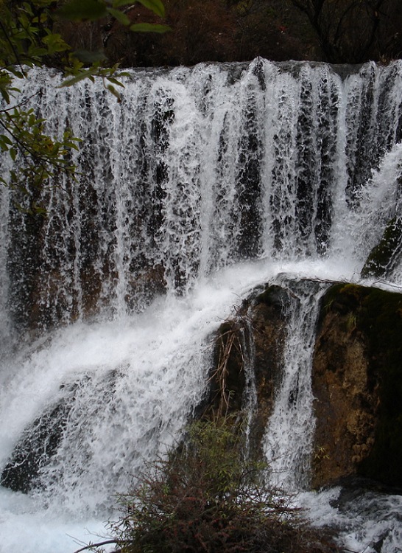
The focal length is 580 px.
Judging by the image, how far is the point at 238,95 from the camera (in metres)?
7.30

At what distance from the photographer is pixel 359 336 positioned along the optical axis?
183 inches

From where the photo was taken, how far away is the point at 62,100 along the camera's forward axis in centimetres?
722

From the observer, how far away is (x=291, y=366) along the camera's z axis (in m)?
5.05

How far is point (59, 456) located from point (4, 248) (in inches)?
121

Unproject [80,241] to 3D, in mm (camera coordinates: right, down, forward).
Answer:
(-1557, -452, 7512)

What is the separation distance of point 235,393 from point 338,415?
977 mm

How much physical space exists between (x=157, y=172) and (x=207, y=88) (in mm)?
1238

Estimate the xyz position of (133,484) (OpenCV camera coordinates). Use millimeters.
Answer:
(-577, 1776, 4977)

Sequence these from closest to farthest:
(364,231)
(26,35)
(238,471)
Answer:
(26,35) < (238,471) < (364,231)

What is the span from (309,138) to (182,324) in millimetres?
2806

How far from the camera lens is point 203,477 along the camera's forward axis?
3334mm

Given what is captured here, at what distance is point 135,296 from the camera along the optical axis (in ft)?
24.5

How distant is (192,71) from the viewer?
751cm

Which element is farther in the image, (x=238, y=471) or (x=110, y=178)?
(x=110, y=178)

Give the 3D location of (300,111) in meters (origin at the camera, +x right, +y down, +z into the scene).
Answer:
(1.24, -2.04, 7.21)

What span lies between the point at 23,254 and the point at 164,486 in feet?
16.2

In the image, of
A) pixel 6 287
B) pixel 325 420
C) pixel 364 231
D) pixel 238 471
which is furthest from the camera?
pixel 6 287

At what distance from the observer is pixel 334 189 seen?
7.27m

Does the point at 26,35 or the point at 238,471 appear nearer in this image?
the point at 26,35

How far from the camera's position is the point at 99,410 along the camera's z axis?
5727mm

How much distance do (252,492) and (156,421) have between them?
206cm

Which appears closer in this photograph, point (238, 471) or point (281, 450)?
point (238, 471)
